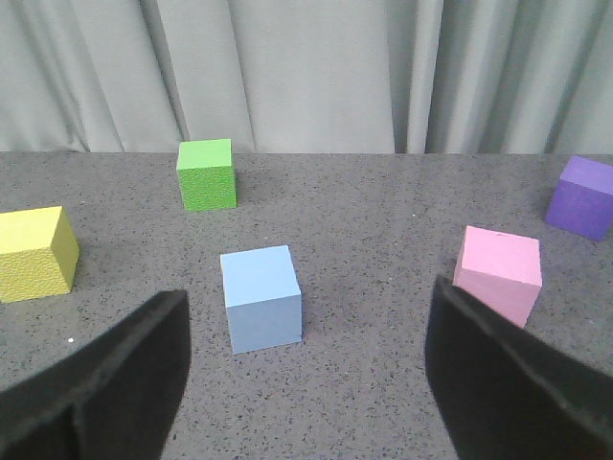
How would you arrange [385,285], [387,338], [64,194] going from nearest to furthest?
[387,338]
[385,285]
[64,194]

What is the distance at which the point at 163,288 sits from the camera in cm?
45.9

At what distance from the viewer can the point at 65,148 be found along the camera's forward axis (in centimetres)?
66.3

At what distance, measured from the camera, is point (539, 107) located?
623 millimetres

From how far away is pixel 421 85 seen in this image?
0.609 metres

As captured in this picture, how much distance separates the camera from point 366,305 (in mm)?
441

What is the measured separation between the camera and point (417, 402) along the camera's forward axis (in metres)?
0.364

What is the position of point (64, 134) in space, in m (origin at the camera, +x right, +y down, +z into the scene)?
(-0.334, -0.102, 0.652)

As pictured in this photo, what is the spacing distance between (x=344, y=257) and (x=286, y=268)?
0.373ft

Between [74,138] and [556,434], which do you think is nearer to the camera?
[556,434]

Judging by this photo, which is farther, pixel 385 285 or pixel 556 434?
pixel 385 285

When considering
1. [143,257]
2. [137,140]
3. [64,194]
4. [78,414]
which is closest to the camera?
[78,414]

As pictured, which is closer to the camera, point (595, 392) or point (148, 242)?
point (595, 392)

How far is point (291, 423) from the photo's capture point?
35.2 centimetres

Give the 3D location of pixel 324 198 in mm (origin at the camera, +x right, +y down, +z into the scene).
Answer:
(21, -12, 575)

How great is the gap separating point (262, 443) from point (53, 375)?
0.998 ft

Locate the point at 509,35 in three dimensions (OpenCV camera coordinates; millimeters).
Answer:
(256, -219, 601)

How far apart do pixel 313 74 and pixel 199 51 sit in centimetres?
14.2

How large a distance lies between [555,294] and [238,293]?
0.986ft

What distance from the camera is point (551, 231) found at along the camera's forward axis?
522mm

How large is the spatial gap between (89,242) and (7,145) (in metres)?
0.268

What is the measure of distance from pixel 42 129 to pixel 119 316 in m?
0.352

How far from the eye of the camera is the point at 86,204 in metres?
0.568
